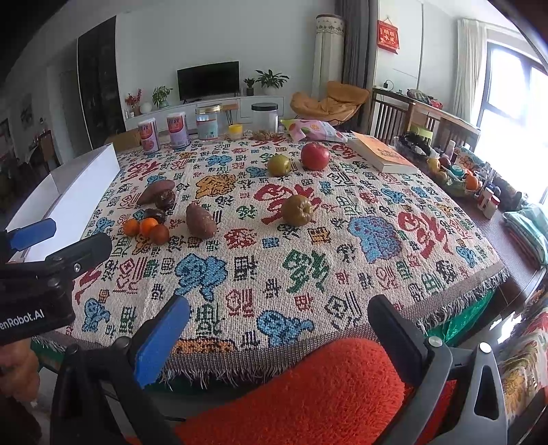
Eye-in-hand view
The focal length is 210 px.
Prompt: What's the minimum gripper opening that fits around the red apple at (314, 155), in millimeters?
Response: 68 mm.

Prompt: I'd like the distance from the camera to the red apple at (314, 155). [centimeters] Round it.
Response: 45 cm.

